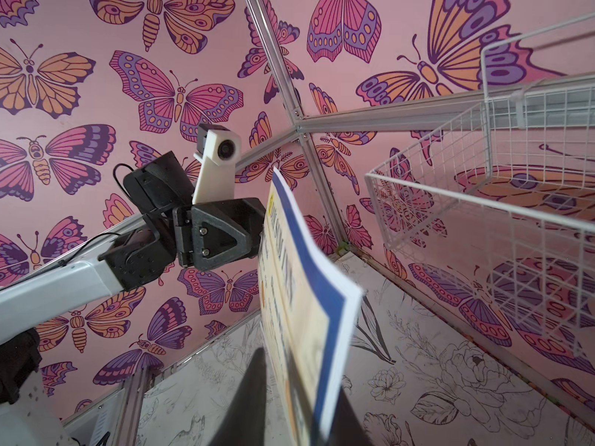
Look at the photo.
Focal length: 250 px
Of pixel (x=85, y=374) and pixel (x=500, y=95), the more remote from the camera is pixel (x=85, y=374).
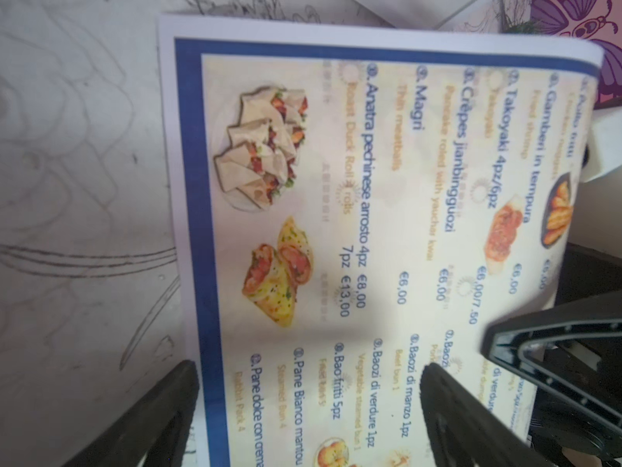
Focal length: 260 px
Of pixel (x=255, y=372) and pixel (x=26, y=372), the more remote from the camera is pixel (x=255, y=372).
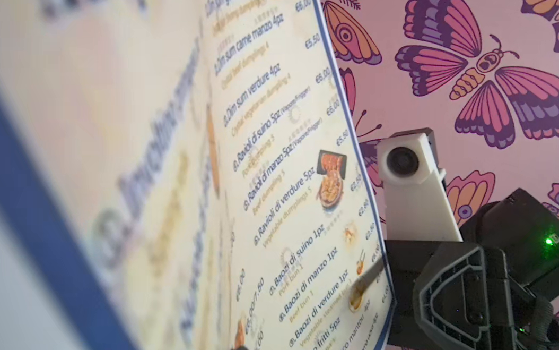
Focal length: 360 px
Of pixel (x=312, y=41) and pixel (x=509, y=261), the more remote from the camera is pixel (x=509, y=261).
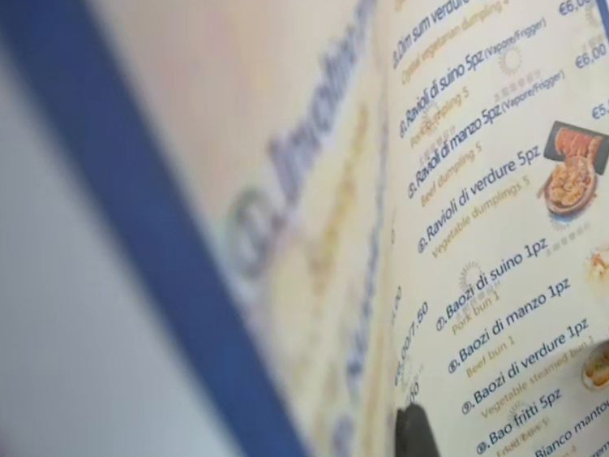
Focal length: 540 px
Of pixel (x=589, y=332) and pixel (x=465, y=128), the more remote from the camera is pixel (x=589, y=332).
